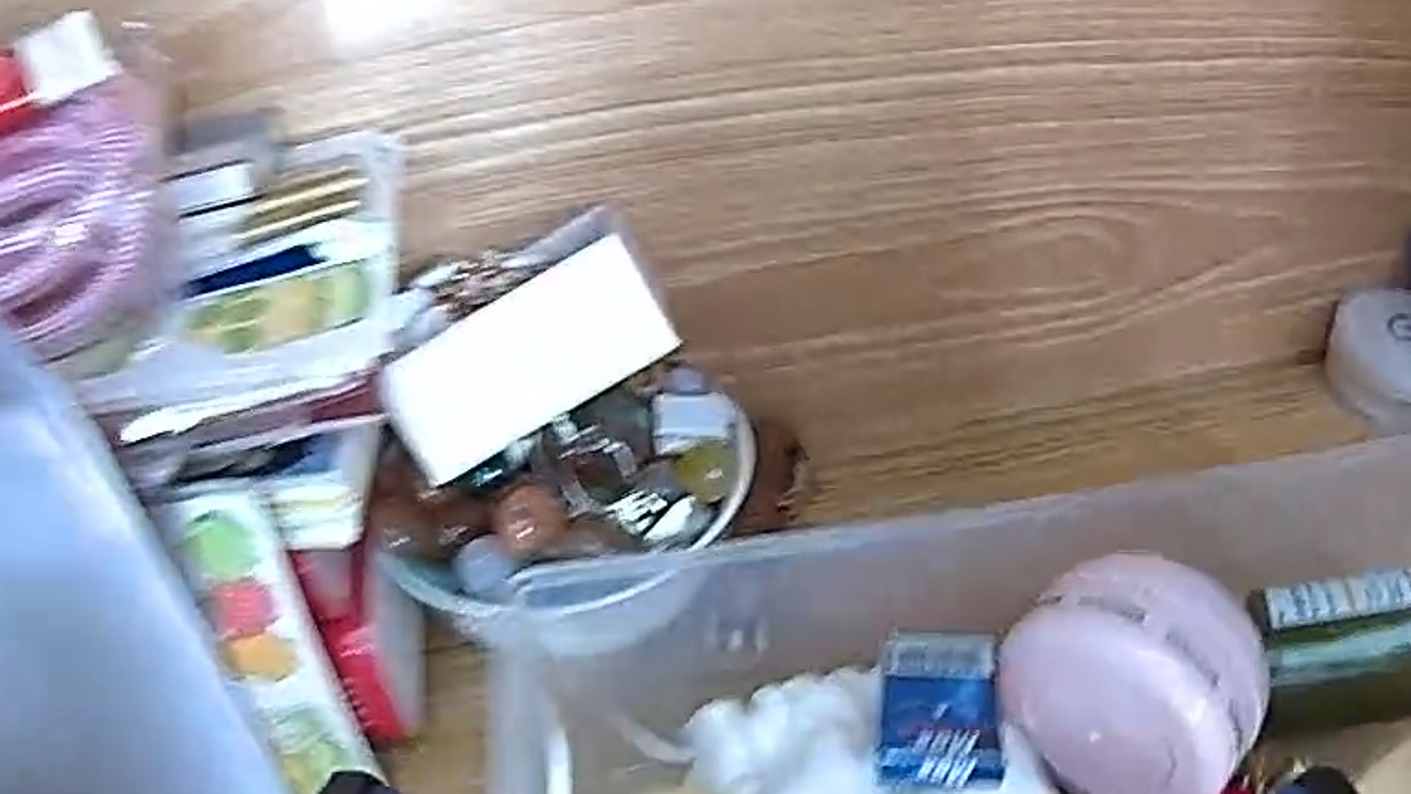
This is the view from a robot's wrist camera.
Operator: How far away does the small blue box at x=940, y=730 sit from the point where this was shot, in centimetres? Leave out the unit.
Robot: 23.2
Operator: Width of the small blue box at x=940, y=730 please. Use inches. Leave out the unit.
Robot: 1.0
